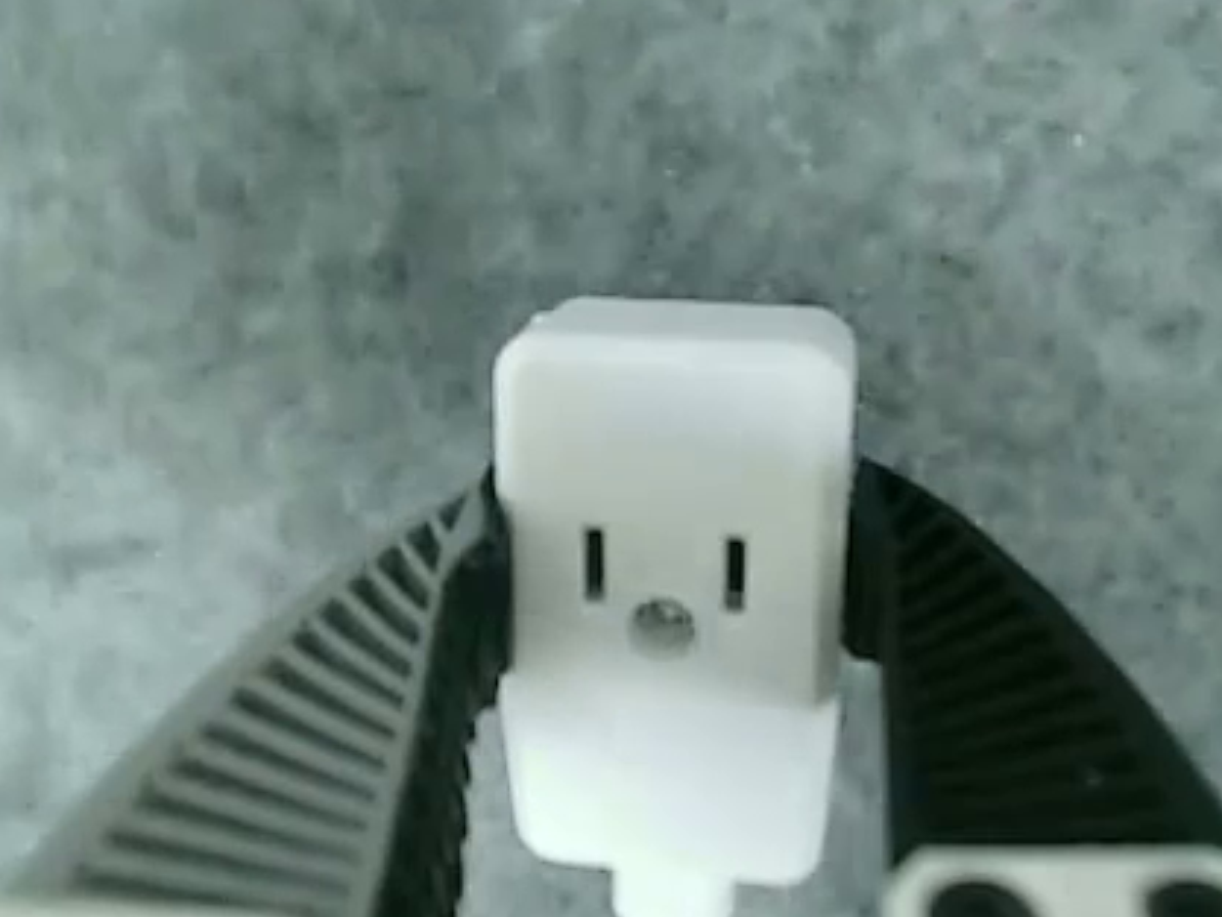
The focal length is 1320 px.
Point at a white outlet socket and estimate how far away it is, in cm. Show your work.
Location: (672, 435)
Endpoints: (512, 613), (843, 627)
Size in pixels = √((843 − 512)² + (627 − 613)²) = 331 px
True size ≈ 3.0 cm
Distance from the camera = focal length × true size / size in pixels = 1320 × 3.0 / 331 = 12.0 cm
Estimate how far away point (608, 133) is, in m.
0.135
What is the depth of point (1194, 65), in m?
0.122
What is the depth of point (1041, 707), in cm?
9.4
